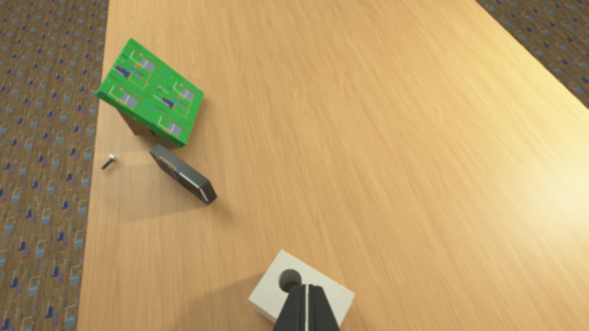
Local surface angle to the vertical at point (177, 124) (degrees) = 37
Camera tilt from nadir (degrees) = 34
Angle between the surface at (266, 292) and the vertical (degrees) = 90
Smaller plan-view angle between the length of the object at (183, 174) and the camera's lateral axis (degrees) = 38
